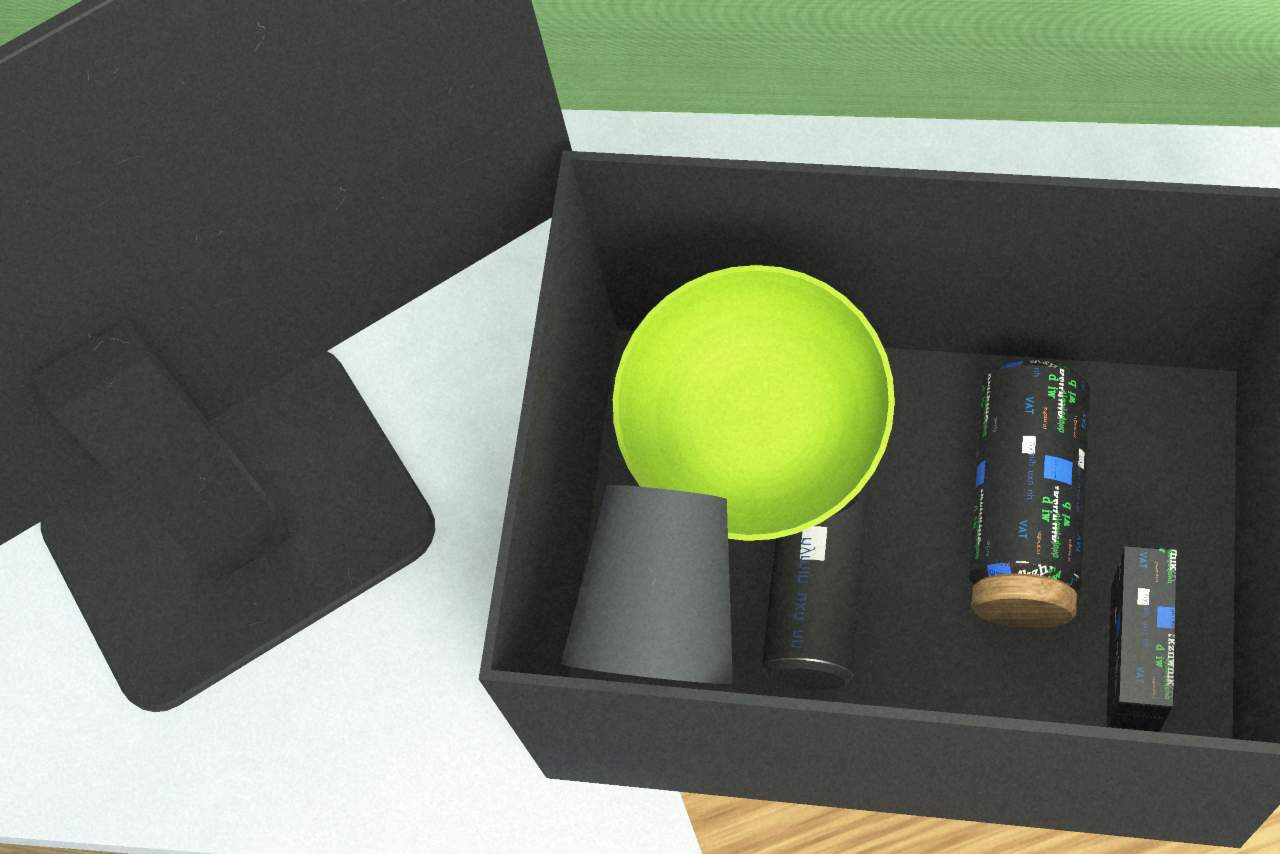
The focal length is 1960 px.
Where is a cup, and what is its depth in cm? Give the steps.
Position in the image: (656, 588)
Endpoints: (646, 676), (667, 489)
Span in the image = √((667 − 646)² + (676 − 489)²) = 188 px
True span ≈ 9.3 cm
Distance from the camera = focal length × true span / span in the image = 1960 × 9.3 / 188 = 97.0 cm
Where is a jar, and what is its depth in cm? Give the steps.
Position in the image: (1029, 495)
Endpoints: (1022, 627), (1038, 361)
Span in the image = √((1038 − 1022)² + (627 − 361)²) = 266 px
True span ≈ 15.7 cm
Distance from the camera = focal length × true span / span in the image = 1960 × 15.7 / 266 = 115.7 cm
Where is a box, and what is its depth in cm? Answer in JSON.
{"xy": [1142, 639], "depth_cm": 108.3}
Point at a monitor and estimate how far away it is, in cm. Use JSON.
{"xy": [226, 275], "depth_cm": 101.5}
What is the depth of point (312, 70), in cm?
92.0
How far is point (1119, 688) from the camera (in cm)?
107.6
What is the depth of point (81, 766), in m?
1.20
